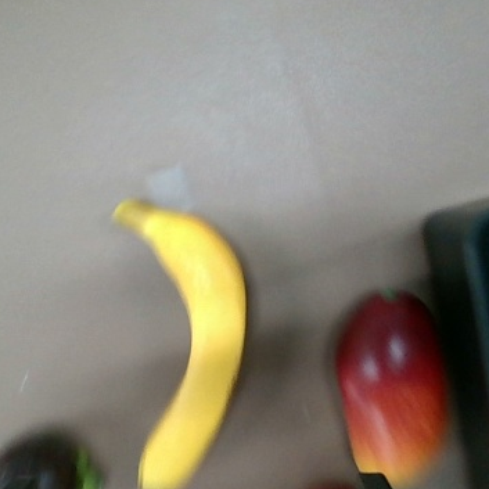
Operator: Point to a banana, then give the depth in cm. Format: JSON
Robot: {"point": [197, 348], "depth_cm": 32.1}
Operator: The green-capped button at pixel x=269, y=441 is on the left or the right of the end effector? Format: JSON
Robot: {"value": null}
